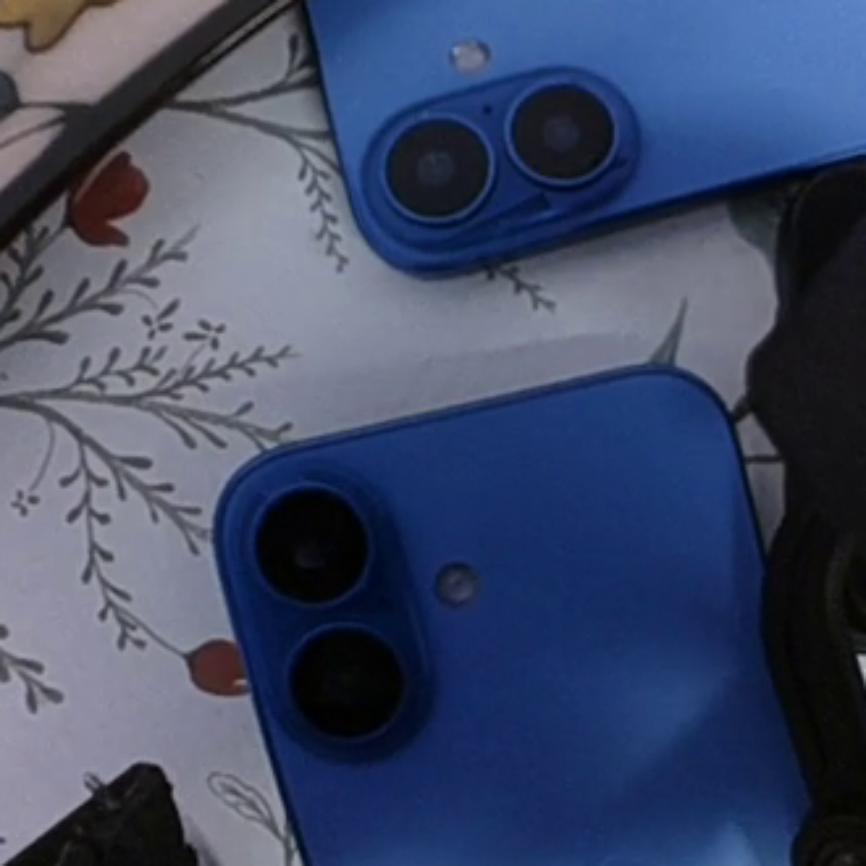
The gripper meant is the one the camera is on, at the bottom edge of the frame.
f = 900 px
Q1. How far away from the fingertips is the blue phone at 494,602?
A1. 1.2 inches

